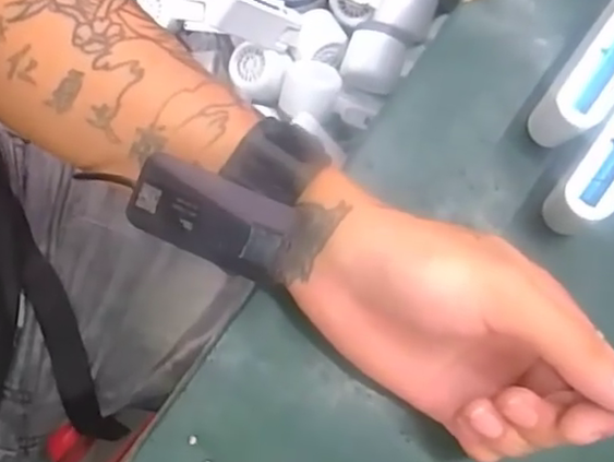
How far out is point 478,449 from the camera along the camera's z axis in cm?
29.2

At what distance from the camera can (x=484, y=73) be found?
0.372 metres

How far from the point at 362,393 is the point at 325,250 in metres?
0.080

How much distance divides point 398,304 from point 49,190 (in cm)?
29.0

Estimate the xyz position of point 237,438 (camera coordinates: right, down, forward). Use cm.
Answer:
(-3.4, 9.8, 31.9)

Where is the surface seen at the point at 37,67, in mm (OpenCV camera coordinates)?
(-120, -73, 290)

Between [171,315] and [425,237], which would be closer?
[425,237]

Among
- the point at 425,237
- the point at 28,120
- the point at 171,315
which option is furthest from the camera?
the point at 171,315

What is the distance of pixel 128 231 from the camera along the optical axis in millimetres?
455

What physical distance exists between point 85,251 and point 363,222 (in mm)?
239

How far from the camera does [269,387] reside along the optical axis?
0.323 metres

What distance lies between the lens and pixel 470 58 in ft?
1.219

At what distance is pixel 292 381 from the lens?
32.5 centimetres

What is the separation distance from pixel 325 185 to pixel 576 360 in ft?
0.389

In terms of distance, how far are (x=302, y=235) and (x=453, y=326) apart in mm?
73

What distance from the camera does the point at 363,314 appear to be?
30.4cm

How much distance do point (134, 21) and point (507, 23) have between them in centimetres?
19.9

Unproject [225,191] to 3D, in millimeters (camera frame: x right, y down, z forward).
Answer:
(-33, -16, 267)

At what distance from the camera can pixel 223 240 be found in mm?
260

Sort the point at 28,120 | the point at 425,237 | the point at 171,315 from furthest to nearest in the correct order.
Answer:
the point at 171,315 > the point at 28,120 > the point at 425,237

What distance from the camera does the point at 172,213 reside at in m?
0.268

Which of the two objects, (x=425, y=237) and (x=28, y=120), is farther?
(x=28, y=120)
